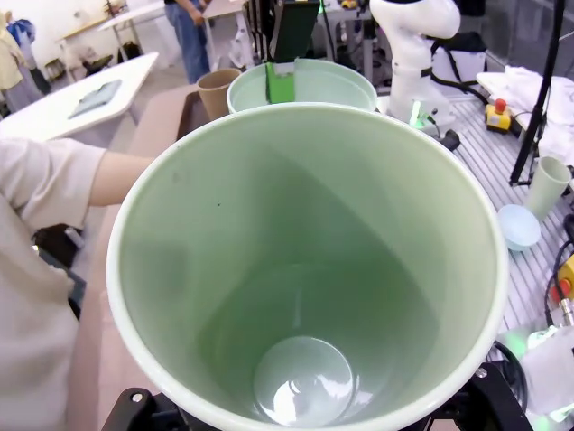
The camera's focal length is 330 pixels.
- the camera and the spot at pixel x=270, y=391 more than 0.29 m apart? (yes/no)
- No.
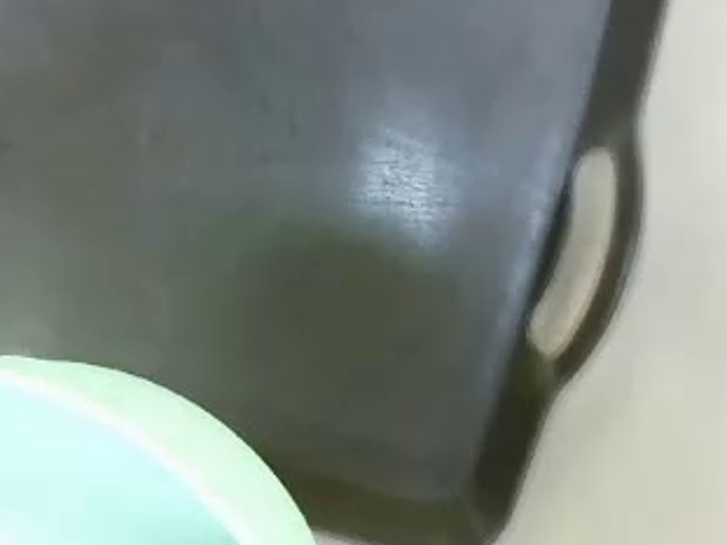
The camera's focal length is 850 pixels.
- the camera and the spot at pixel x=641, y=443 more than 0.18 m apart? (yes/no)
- Yes.
